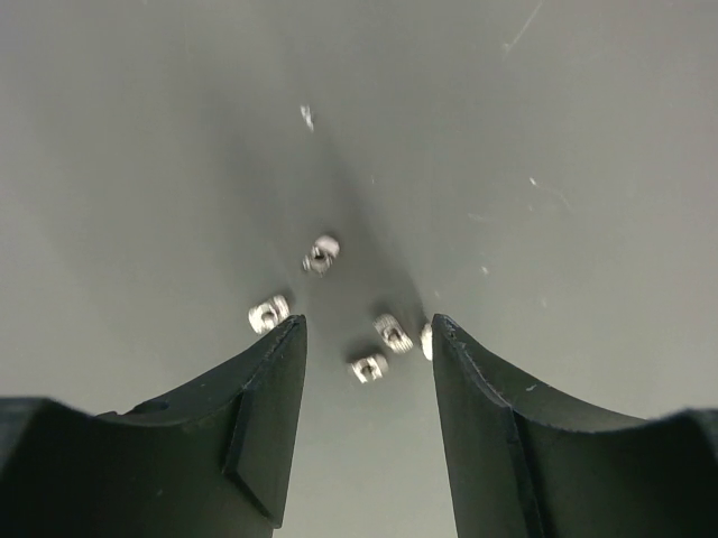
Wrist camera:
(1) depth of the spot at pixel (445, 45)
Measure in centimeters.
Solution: Roughly 13.4 cm.
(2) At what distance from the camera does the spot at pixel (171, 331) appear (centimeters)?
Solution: 16.0 cm.
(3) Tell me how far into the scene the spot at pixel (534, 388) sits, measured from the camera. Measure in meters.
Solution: The camera is 0.085 m from the spot at pixel (534, 388).
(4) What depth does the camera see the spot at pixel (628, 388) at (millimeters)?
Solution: I'd say 174 mm.
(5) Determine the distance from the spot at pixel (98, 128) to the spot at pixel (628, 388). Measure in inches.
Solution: It's about 8.5 in.
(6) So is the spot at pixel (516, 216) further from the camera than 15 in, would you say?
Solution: no
